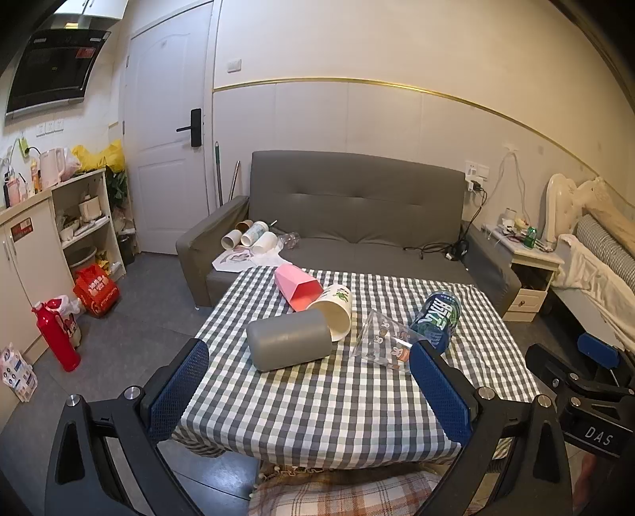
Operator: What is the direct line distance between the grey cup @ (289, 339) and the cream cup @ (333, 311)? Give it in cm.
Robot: 8.6
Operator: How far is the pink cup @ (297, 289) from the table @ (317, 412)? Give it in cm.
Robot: 20.4
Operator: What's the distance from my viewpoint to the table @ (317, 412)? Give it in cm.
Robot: 26.0
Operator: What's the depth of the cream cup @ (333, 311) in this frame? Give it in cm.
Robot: 35.1
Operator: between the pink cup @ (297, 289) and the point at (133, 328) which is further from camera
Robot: point at (133, 328)
